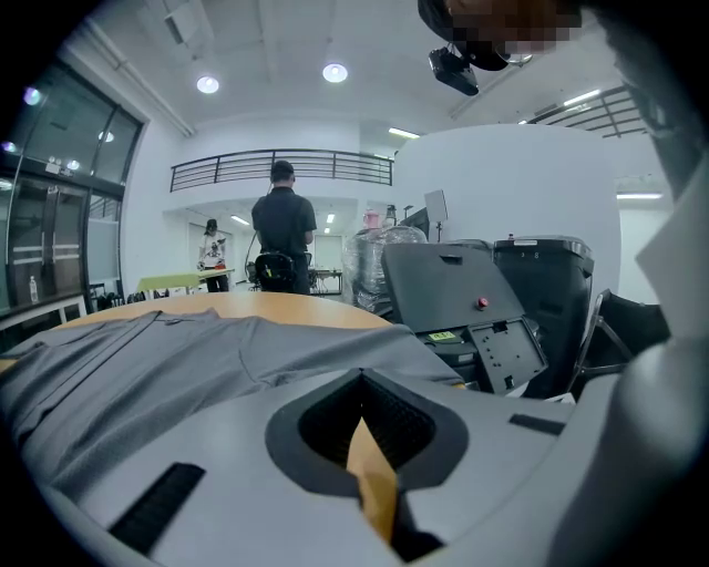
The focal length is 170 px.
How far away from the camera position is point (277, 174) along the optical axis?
0.99m

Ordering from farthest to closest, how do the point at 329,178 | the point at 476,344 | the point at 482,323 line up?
the point at 329,178, the point at 482,323, the point at 476,344

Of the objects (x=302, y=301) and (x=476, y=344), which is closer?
(x=476, y=344)

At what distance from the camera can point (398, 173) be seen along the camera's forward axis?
3600mm

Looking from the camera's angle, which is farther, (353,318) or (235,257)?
(235,257)

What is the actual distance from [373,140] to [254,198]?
14.229 ft

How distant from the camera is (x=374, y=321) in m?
0.37

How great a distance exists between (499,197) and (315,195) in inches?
139.06

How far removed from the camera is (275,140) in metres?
3.23

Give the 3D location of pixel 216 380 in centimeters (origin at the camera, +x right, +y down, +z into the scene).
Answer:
(-15.3, 10.3, 13.4)

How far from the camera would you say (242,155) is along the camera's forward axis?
3.08m

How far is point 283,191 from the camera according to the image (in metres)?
1.04

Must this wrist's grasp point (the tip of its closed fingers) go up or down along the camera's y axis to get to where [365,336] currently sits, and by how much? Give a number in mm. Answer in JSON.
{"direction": "down", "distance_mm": 30}

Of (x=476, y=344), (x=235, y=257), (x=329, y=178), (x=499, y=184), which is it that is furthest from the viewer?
(x=235, y=257)

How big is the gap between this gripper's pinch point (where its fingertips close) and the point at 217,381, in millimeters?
167

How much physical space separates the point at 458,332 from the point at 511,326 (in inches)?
7.19

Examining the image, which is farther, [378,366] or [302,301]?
[302,301]

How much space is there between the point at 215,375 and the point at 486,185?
8.369ft

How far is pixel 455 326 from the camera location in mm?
388

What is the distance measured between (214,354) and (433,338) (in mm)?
419

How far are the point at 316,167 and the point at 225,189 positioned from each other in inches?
90.30

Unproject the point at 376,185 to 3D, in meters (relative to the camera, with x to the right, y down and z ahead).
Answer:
(0.453, -2.479, 3.790)

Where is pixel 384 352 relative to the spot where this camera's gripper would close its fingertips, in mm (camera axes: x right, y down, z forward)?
(32, 48, 128)

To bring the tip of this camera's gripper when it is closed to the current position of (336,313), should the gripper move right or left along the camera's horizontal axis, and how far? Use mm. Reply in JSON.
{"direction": "left", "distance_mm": 63}

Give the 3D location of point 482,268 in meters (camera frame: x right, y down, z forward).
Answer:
(0.476, -0.063, 0.554)

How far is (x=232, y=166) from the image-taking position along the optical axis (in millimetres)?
3075

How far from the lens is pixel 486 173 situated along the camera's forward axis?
149.0cm
